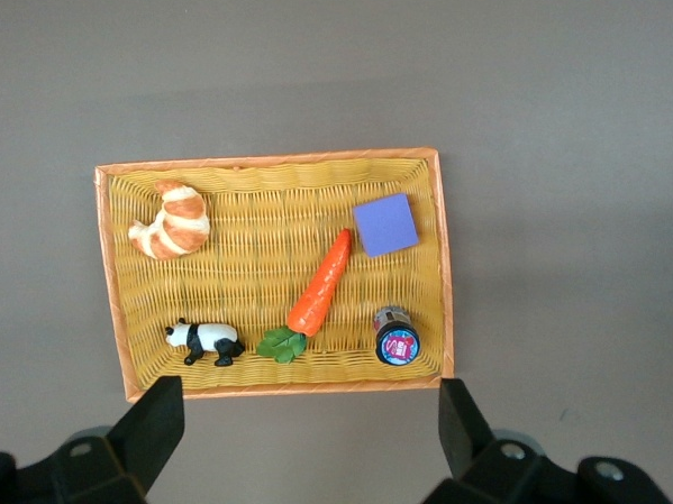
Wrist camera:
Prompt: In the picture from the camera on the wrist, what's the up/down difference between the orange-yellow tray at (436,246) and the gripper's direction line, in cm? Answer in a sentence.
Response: In the gripper's own frame, the orange-yellow tray at (436,246)'s up/down displacement from the approach line is 2.4 cm up.

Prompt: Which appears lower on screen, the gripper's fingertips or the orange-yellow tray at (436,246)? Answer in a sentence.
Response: In the camera image, the gripper's fingertips appear lower than the orange-yellow tray at (436,246).

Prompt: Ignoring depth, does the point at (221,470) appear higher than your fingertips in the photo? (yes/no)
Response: No.

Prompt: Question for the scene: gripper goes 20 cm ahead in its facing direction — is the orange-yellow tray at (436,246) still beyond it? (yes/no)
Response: Yes.

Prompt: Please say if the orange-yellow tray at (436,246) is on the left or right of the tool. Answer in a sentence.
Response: To center on the orange-yellow tray at (436,246), the arm must translate right.

